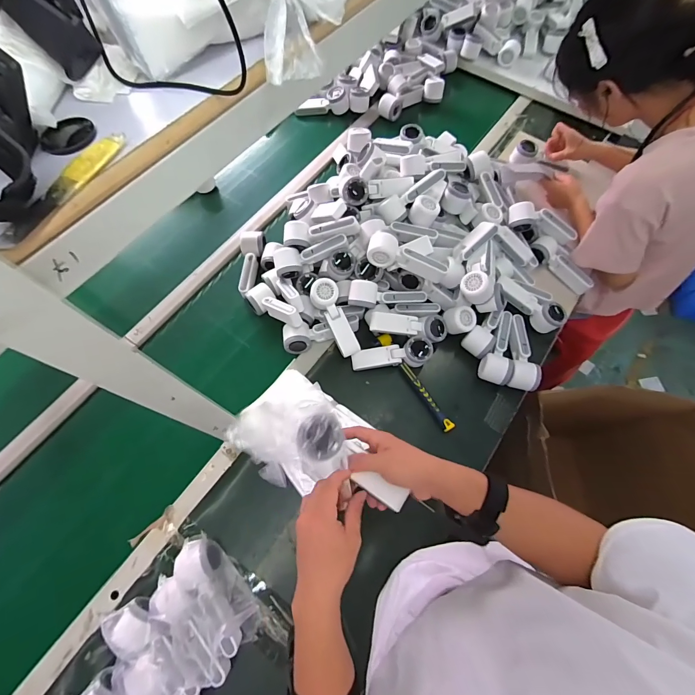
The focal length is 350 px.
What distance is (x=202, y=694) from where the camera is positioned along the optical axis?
21.34 inches

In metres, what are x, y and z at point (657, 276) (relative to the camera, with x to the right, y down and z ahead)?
(0.762, -0.175, 0.863)

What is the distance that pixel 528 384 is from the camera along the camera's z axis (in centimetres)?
72.3

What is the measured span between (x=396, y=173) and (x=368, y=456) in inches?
26.63

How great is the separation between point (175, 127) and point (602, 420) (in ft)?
4.79

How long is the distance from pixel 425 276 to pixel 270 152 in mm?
668

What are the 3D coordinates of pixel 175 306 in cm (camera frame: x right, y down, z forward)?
(-40.9, -9.8, 83.2)

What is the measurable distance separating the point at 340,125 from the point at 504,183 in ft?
1.82

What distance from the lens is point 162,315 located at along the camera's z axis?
0.82 meters

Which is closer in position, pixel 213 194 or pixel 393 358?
pixel 393 358

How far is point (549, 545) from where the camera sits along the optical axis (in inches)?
15.49

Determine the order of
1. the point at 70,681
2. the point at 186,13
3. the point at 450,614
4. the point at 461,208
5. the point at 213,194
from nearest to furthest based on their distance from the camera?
the point at 186,13 < the point at 450,614 < the point at 70,681 < the point at 461,208 < the point at 213,194

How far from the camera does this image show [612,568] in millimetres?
328

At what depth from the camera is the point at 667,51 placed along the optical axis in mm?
602

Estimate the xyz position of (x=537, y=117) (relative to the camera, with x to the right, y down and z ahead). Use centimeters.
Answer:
(58.5, -70.8, 107.8)

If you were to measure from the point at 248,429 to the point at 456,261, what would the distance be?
558mm

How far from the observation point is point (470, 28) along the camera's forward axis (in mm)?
1117

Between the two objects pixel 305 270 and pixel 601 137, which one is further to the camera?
pixel 601 137

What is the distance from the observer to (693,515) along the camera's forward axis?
108.1 cm

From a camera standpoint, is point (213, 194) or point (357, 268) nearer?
point (357, 268)

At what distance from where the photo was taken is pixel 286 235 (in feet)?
2.50

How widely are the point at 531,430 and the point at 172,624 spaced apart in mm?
854

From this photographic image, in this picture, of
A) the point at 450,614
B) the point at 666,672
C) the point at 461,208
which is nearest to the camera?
the point at 666,672
